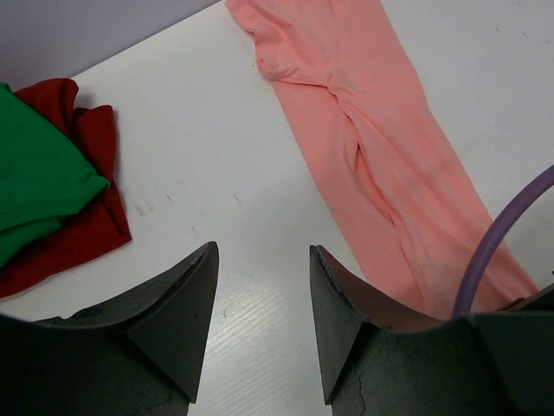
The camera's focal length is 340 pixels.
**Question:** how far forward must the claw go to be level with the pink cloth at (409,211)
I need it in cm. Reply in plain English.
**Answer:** Measured along the approach axis, the fingertips are short of the pink cloth at (409,211) by 16.2 cm.

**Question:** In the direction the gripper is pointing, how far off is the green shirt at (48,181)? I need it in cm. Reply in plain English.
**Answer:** The green shirt at (48,181) lies ahead of the gripper tips, along the gripper axis, by 18.0 cm.

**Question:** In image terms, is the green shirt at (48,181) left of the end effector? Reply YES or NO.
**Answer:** YES

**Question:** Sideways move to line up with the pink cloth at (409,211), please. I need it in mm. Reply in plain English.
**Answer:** The left/right displacement of the pink cloth at (409,211) relative to the tool tip is 154 mm to the right.

